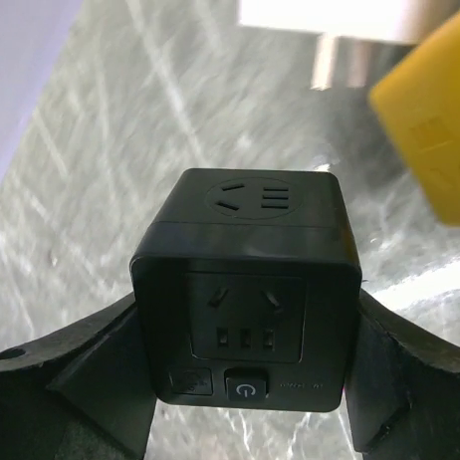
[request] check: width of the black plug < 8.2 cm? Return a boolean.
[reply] true
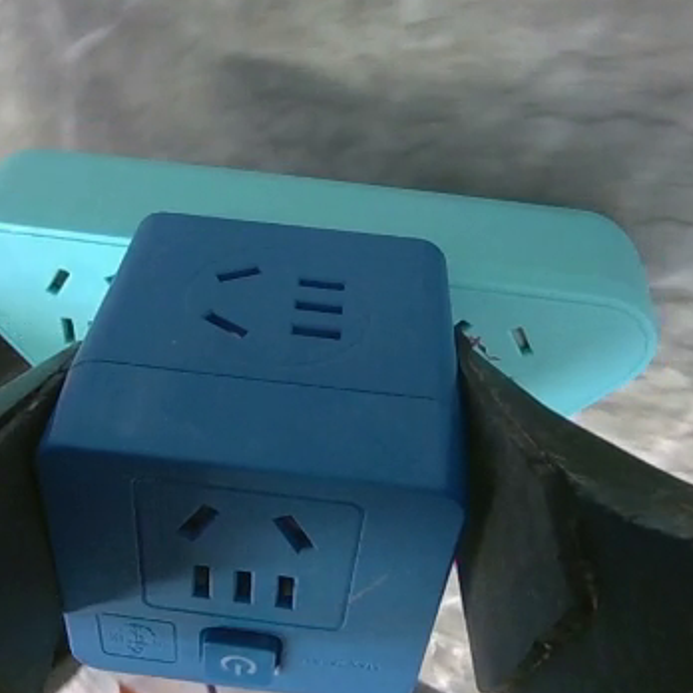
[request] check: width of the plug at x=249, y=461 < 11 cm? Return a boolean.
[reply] true
